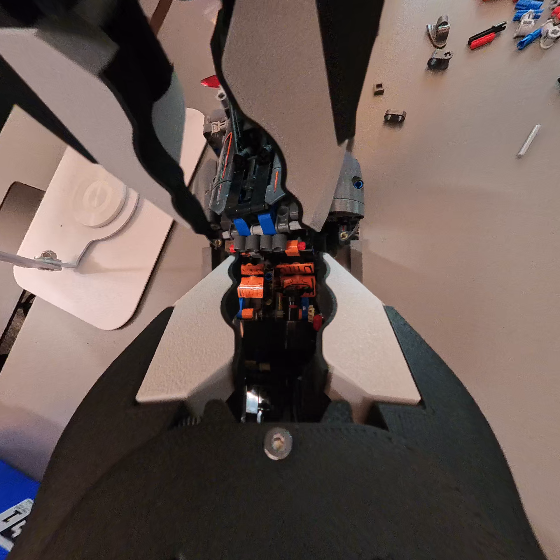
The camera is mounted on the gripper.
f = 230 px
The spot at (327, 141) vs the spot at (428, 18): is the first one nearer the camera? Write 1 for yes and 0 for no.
1
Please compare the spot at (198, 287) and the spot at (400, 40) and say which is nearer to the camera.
The spot at (198, 287) is in front.
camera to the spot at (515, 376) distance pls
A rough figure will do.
0.14 m.
